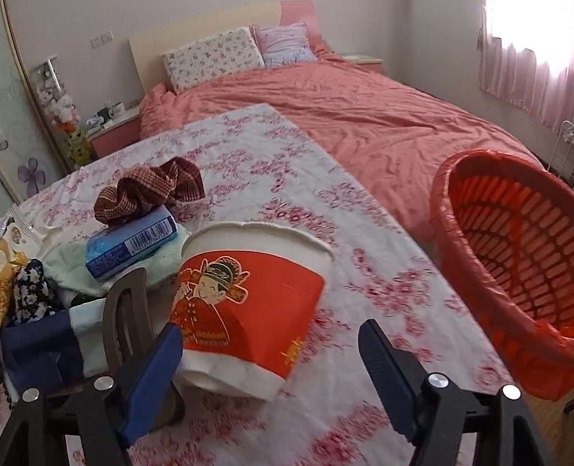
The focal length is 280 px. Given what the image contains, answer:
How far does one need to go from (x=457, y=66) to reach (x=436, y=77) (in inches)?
12.43

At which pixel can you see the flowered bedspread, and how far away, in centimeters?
[318, 457], 9.8 centimeters

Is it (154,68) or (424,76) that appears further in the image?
(424,76)

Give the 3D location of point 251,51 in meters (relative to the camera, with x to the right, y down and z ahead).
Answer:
(-0.233, -1.326, 1.718)

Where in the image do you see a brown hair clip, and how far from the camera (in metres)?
(127, 316), 0.129 metres

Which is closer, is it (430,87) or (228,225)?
(228,225)

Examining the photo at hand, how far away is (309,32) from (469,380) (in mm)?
2503

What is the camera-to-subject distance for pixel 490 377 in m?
0.110

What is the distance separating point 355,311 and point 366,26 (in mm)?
2971

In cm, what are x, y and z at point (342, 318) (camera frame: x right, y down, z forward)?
(3.2, 4.8, 15.1)

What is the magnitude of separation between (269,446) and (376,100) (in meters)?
1.341

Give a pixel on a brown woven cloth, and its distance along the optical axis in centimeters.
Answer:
(150, 188), 18.0 centimeters

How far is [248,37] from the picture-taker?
5.527 feet

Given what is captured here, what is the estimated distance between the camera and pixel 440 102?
1.134 meters

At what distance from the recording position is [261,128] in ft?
1.151

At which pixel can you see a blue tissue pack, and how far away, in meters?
(132, 243), 0.172 meters

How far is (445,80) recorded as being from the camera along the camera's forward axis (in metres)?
2.147

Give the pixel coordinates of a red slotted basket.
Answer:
(536, 275)

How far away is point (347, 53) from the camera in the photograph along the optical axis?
2261 mm

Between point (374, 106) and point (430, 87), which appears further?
point (430, 87)

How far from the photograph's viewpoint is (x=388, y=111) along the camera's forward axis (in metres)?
1.046

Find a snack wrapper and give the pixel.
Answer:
(0, 284)

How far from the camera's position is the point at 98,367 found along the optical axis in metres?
0.126
